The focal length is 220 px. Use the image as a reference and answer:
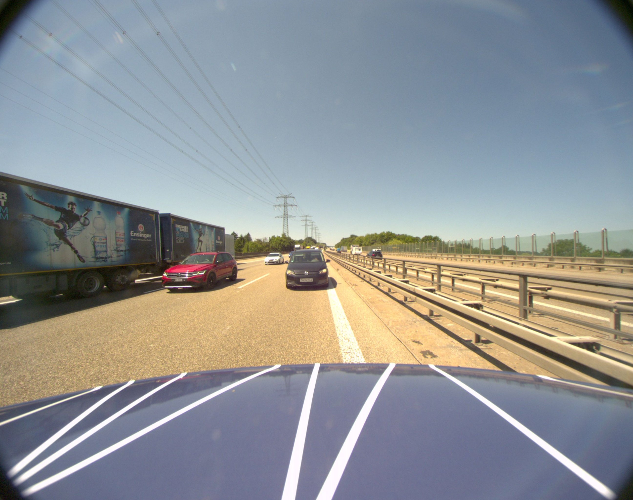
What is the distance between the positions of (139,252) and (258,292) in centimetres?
649

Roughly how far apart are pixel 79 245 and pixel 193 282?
13.2 ft

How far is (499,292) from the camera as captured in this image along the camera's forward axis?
17.4ft

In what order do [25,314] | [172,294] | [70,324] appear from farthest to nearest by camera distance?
[172,294]
[25,314]
[70,324]

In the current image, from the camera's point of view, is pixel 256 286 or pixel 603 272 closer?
pixel 256 286

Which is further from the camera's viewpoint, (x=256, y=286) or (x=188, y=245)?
(x=188, y=245)

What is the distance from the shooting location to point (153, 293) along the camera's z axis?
9609 mm

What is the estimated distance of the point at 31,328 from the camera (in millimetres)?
5344

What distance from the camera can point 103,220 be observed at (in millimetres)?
8917

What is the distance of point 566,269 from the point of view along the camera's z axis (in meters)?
20.9

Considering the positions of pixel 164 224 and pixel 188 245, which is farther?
pixel 188 245

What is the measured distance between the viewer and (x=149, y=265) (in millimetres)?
11355

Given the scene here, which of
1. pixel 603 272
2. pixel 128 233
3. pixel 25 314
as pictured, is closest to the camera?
pixel 25 314

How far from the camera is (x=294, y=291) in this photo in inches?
360

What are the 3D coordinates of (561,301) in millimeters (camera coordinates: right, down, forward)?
(4714, 941, 4294)

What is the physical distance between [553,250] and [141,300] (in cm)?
3385

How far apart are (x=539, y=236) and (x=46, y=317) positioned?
37048mm

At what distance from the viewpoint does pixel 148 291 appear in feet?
33.6

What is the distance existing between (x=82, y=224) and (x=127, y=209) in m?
2.15

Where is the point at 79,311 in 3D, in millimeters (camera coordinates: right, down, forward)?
(-7415, 1825, 6904)

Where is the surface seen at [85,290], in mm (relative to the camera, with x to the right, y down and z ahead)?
(-8770, 1419, 8382)

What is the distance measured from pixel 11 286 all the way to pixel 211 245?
11718 mm

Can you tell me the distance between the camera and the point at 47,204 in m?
7.08
